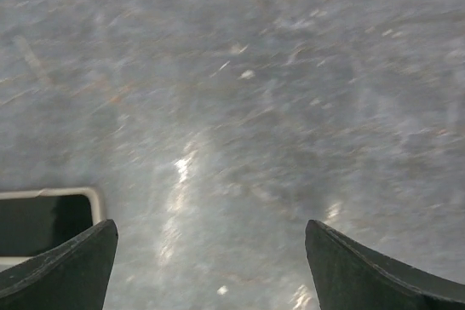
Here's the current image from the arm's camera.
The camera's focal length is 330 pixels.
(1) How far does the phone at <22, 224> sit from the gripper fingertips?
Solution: 297 mm
